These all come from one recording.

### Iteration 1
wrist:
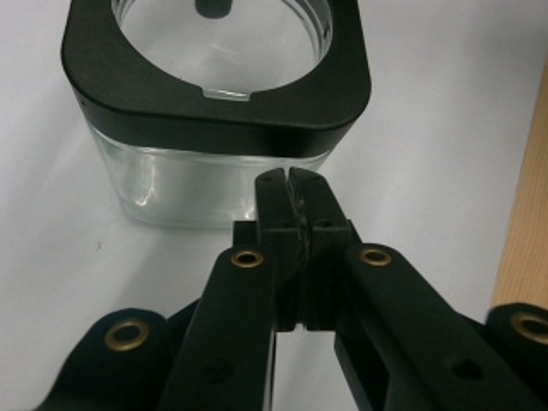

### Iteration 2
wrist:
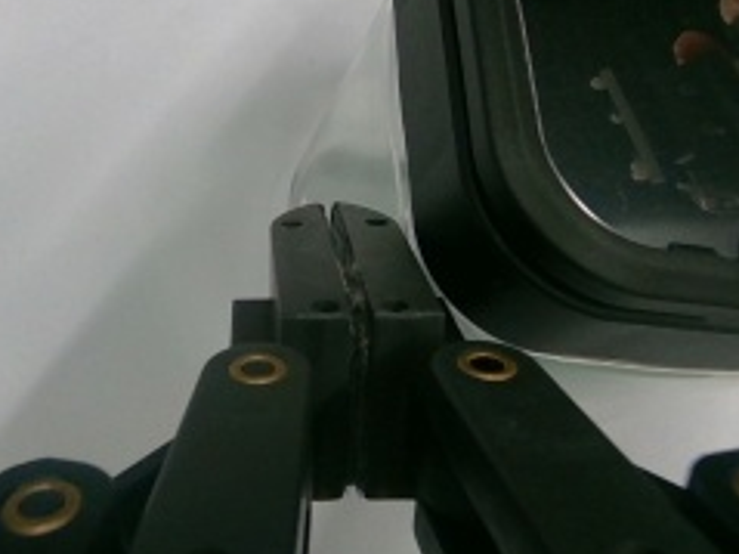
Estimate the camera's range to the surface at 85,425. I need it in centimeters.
12.9 cm

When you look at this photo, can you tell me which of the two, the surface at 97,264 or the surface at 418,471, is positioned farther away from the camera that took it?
The surface at 97,264

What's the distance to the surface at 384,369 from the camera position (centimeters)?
8.2 cm

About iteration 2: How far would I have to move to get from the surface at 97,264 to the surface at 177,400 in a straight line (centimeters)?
3.5 cm

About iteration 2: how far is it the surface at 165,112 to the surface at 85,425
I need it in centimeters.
7.9 cm

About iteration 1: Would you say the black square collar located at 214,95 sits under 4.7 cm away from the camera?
No

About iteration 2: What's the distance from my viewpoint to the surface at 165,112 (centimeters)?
16.3 cm

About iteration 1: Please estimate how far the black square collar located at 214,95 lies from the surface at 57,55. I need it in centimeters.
13.2 cm

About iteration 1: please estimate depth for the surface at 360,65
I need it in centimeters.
9.7 cm

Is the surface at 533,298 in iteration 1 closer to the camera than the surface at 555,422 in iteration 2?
No

